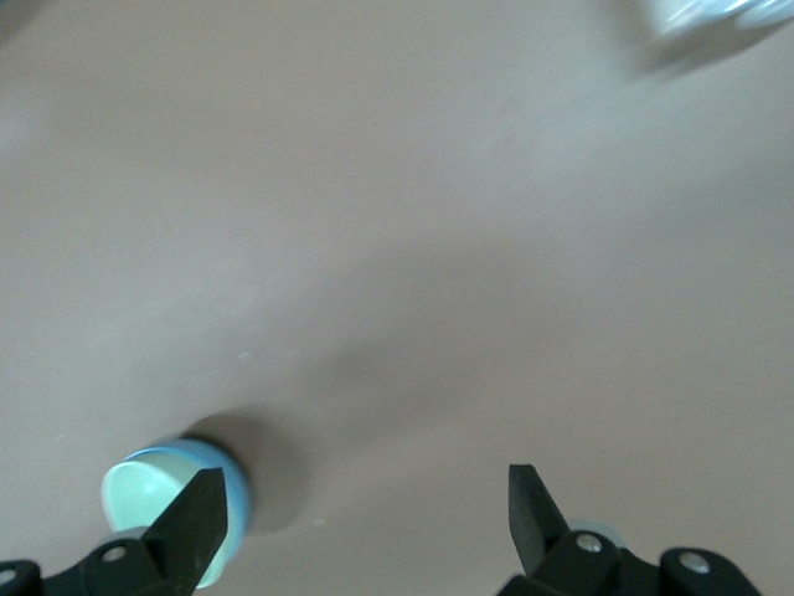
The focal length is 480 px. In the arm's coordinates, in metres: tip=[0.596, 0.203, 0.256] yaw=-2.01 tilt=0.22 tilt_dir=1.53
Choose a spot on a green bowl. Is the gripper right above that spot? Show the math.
Green bowl: pixel (139, 494)
Going straight down, the gripper lands at: (444, 311)
Offset right in the picture ≈ -0.274 m
Offset up in the picture ≈ -0.170 m
Picture right, in the arm's axes = (cos(yaw), sin(yaw)) = (cos(-2.01), sin(-2.01)) = (-0.425, -0.905)
Picture up, in the arm's axes = (-sin(yaw), cos(yaw)) = (0.905, -0.425)
Move = offset right × picture right + offset up × picture up = -0.274 × (-0.425, -0.905) + (-0.170) × (0.905, -0.425) = (-0.037, 0.320) m
Goal = tip + move = (0.596, 0.203) + (-0.037, 0.320) = (0.559, 0.523) m
Distance to move = √((-0.037)² + 0.320²) = 0.322 m
Lined up (within 0.02 m)? 0.322 ≥ 0.02, so no
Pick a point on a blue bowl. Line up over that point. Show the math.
Blue bowl: pixel (240, 499)
Going straight down, the gripper lands at: (444, 311)
Offset right in the picture ≈ -0.188 m
Offset up in the picture ≈ -0.180 m
Picture right, in the arm's axes = (cos(yaw), sin(yaw)) = (cos(-2.01), sin(-2.01)) = (-0.425, -0.905)
Picture up, in the arm's axes = (-sin(yaw), cos(yaw)) = (0.905, -0.425)
Move = offset right × picture right + offset up × picture up = -0.188 × (-0.425, -0.905) + (-0.180) × (0.905, -0.425) = (-0.083, 0.247) m
Goal = tip + move = (0.596, 0.203) + (-0.083, 0.247) = (0.513, 0.450) m
Distance to move = √((-0.083)² + 0.247²) = 0.261 m
Lined up to begin with (within 0.02 m)? 0.261 ≥ 0.02, so no
